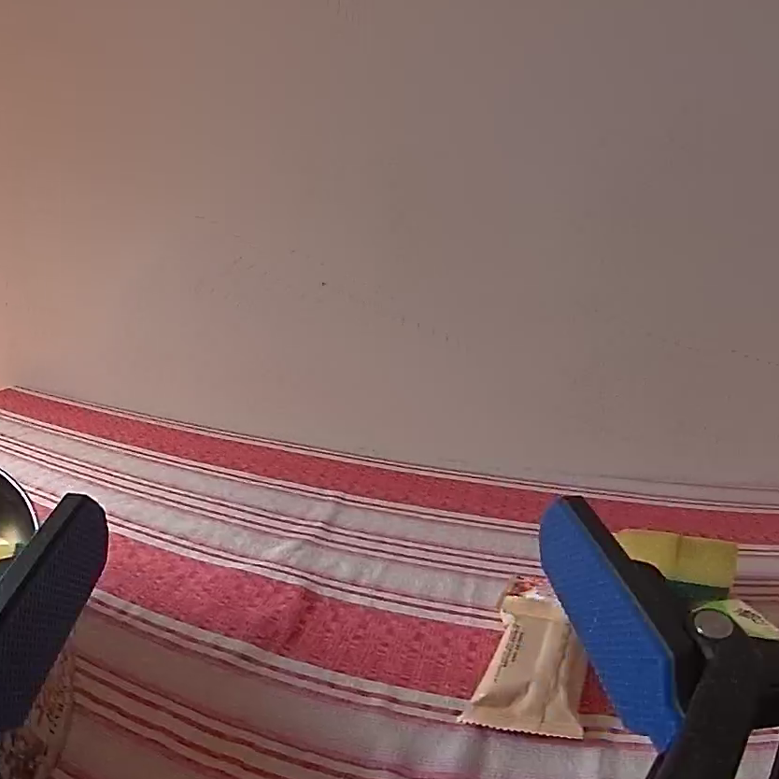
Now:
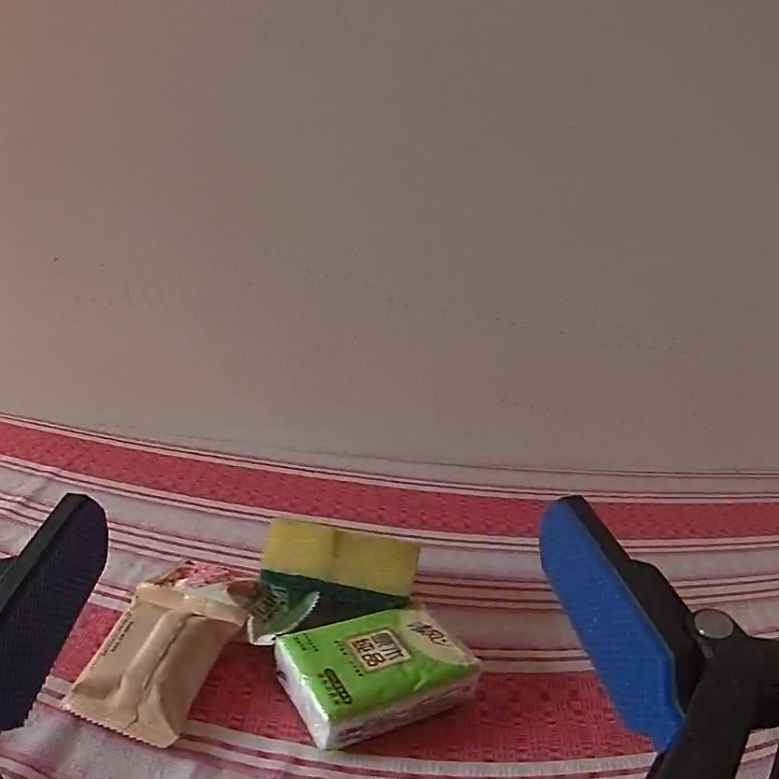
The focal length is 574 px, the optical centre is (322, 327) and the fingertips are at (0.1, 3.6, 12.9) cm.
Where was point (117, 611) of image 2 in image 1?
[477, 626]
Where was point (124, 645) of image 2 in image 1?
[522, 655]
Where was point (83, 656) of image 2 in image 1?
[463, 671]
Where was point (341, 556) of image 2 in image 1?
[682, 558]
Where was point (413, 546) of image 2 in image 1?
[729, 549]
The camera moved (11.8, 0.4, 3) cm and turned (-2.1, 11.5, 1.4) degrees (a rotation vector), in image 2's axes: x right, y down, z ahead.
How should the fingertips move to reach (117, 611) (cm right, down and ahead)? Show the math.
Same point in image 1: (477, 626)
Lens distortion: too large to triangulate
Estimated depth ≈ 22.3 cm
Right of the camera ≈ -9.2 cm
Down from the camera ≈ 12.7 cm
Offset = (right, down, depth) − fingertips = (-9.2, 12.7, 22.3) − (0.1, 3.6, 12.9) = (-9.3, 9.1, 9.4) cm
Between the fingers? no
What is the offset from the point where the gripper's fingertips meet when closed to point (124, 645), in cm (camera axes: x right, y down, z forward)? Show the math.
Same point in image 1: (522, 655)
Lens distortion: too large to triangulate
Estimated depth ≈ 18.0 cm
Right of the camera ≈ -7.3 cm
Down from the camera ≈ 11.8 cm
Offset = (right, down, depth) − fingertips = (-7.3, 11.8, 18.0) − (0.1, 3.6, 12.9) = (-7.4, 8.2, 5.1) cm
Between the fingers? no
